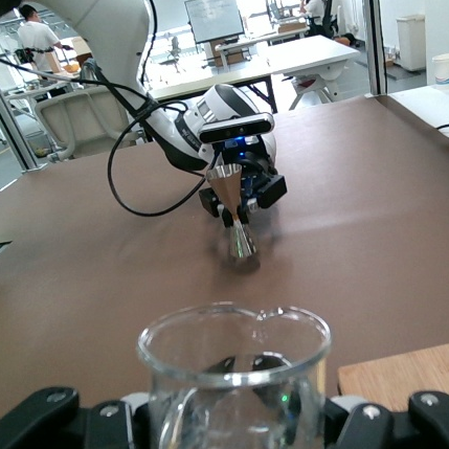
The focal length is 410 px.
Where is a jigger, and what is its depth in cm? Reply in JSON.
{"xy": [223, 177], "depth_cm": 50.3}
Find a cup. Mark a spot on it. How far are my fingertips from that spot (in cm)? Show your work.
Where the fingertips would meet: pixel (254, 373), depth ≈ 16.4 cm
Cup: pixel (238, 391), depth ≈ 11.6 cm
Ahead = object depth - fingertip depth = 11.6 - 16.4 = -4.8 cm
Right of the fingertips ≈ -0.2 cm
Down from the fingertips ≈ -1.2 cm
Total distance = √(ahead² + right² + down²) = √((-4.8)² + (-0.2)² + (-1.2)²) = 5.0 cm
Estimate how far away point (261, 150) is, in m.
0.56
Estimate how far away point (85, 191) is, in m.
1.01
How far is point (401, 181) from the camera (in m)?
0.71
